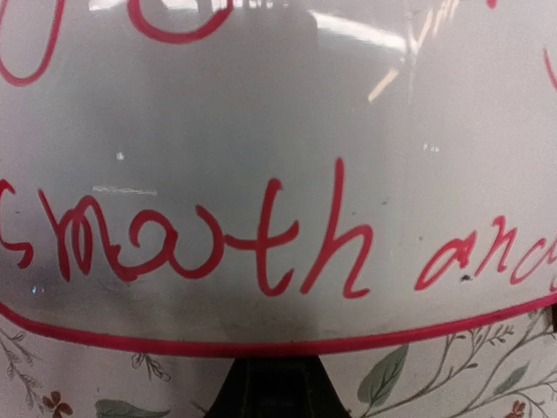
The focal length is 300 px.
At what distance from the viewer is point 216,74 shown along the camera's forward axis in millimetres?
62

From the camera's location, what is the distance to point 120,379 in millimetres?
88

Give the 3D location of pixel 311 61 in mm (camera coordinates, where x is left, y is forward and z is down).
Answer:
(-8, 62, -33)

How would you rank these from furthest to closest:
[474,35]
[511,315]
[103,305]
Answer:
[511,315] > [103,305] > [474,35]

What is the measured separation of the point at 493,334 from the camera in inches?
4.04

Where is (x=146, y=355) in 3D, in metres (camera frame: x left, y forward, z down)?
(0.047, 0.092, 0.055)

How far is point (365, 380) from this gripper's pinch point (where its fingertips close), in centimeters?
3.6

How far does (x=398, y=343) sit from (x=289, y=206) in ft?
0.24

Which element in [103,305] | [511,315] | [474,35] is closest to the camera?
[474,35]

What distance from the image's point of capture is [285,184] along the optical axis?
0.07m

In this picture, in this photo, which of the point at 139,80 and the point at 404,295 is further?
the point at 404,295

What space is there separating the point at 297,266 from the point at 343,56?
0.06m

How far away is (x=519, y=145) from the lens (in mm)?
73

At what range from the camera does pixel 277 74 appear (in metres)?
0.06

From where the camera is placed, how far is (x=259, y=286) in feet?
0.28

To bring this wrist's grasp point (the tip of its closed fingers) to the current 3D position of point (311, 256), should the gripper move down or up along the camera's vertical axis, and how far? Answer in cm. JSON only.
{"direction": "up", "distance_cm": 3.8}

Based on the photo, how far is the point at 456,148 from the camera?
0.07 metres

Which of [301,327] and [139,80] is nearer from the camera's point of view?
[139,80]

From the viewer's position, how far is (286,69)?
63mm

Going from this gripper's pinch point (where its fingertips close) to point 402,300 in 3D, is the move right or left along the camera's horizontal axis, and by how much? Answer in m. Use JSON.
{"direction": "right", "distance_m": 0.043}

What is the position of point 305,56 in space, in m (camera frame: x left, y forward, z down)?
(-0.007, 0.062, -0.034)

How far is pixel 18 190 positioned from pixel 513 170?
0.16 meters

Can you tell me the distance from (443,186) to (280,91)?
5.3 centimetres

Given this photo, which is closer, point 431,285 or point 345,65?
point 345,65

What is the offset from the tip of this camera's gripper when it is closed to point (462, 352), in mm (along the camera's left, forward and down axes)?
(-80, 6, 11)

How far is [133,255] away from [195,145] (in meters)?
0.04

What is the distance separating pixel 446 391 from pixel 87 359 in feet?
0.48
